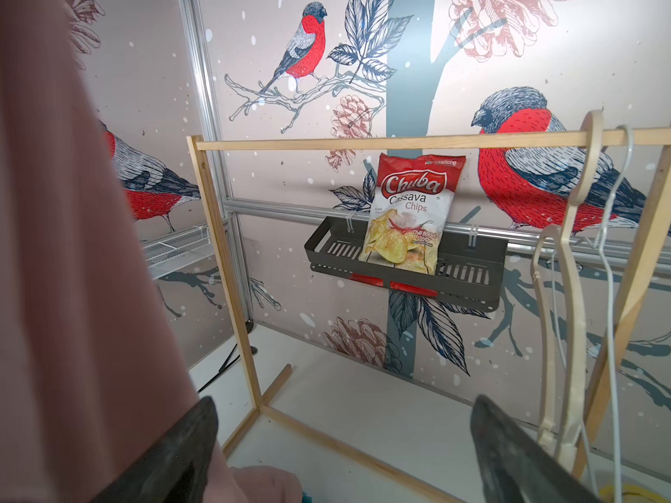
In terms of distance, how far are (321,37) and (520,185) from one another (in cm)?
51.9

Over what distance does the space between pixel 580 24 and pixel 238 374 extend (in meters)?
1.010

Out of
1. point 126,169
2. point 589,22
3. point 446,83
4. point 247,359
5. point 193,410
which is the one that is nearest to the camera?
point 193,410

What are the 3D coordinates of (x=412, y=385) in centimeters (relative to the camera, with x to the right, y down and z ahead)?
(20.7, 33.3, 75.5)

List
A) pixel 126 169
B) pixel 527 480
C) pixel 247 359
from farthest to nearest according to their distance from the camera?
pixel 126 169 > pixel 247 359 > pixel 527 480

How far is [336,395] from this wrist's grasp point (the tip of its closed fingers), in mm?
711

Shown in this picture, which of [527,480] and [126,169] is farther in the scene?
[126,169]

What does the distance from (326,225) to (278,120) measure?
30.3cm

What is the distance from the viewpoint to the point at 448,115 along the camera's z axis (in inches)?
22.08

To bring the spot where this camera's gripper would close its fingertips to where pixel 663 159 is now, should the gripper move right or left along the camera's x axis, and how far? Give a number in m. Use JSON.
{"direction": "right", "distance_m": 0.273}

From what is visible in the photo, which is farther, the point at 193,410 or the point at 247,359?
the point at 247,359

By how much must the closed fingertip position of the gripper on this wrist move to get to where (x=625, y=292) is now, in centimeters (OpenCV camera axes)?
(28.4, -1.1, 17.6)

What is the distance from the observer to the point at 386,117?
0.623m

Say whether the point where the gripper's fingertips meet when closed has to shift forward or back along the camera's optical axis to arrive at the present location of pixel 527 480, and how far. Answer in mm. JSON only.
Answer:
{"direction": "back", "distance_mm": 33}

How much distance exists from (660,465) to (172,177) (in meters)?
1.275

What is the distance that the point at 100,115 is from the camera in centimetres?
63.5

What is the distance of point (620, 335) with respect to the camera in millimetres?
285

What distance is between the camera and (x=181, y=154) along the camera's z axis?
80.5 cm

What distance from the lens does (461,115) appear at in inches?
21.59

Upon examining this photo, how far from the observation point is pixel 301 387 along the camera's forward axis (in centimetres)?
77.2

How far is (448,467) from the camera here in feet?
1.874

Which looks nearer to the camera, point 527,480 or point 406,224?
point 527,480

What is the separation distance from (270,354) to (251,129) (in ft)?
2.073

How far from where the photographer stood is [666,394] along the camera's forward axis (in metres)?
0.532

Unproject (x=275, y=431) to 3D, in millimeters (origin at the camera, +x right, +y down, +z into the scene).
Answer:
(-138, 389, 661)

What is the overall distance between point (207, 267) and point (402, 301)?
627 millimetres

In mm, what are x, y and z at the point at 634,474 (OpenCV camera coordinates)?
(585, 407, 542)
